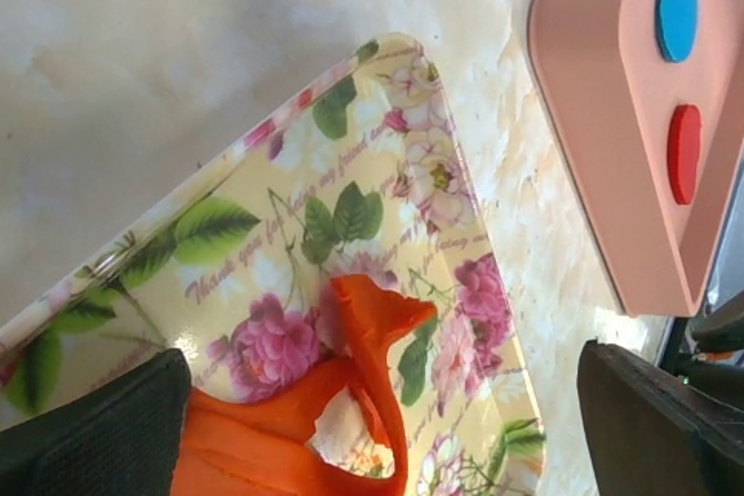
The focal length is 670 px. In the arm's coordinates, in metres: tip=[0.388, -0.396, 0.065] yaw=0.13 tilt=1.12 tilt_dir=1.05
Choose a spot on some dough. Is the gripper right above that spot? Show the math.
Dough: at (267, 459)
Going straight down, the gripper lands at: (267, 341)
Offset right in the image ≈ -0.008 m
Offset up in the image ≈ -0.028 m
Image right, in the arm's axes = (cos(yaw), sin(yaw)) = (cos(0.13), sin(0.13)) = (0.992, 0.130)
Image up, in the arm's axes = (-sin(yaw), cos(yaw)) = (-0.130, 0.992)
Move = offset right * image right + offset up * image up = -0.008 * (0.992, 0.130) + (-0.028) * (-0.130, 0.992) = (-0.004, -0.029) m
New position = tip + move = (0.388, -0.396) + (-0.004, -0.029) = (0.384, -0.425) m
Distance to move = sqrt((-0.004)^2 + (-0.029)^2) = 0.029 m
Lined up (within 0.02 m)? 0.029 >= 0.02, so no
